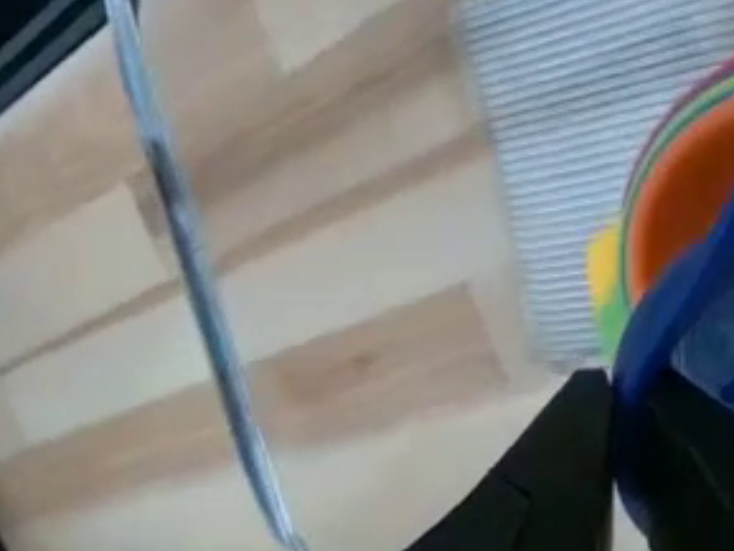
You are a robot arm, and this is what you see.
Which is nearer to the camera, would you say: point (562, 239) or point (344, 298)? point (562, 239)
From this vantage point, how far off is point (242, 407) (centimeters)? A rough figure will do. 36
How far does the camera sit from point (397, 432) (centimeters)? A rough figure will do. 30
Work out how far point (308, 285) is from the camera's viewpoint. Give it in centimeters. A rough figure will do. 31
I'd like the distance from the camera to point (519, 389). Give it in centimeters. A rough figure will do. 27
